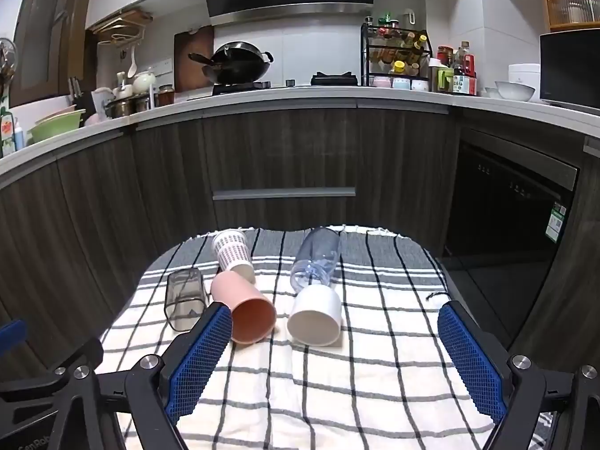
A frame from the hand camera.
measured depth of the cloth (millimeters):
245
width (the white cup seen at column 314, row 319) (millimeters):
62
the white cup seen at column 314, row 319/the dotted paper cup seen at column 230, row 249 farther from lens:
dotted paper cup
